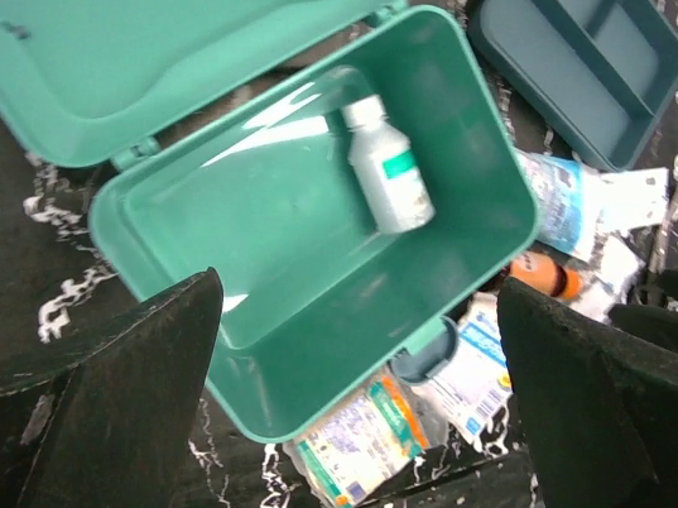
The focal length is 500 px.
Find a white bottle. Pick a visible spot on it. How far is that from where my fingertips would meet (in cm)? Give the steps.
Where the fingertips would meet: pixel (356, 282), depth ≈ 14.9 cm
White bottle: pixel (380, 156), depth ≈ 34.8 cm
Ahead = object depth - fingertip depth = 34.8 - 14.9 = 19.9 cm
Right of the fingertips ≈ 1.5 cm
Down from the fingertips ≈ -6.3 cm
Distance = √(ahead² + right² + down²) = √(19.9² + 1.5² + (-6.3)²) = 20.9 cm
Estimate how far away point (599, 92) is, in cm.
48.1
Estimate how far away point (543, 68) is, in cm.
45.2
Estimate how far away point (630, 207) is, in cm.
51.1
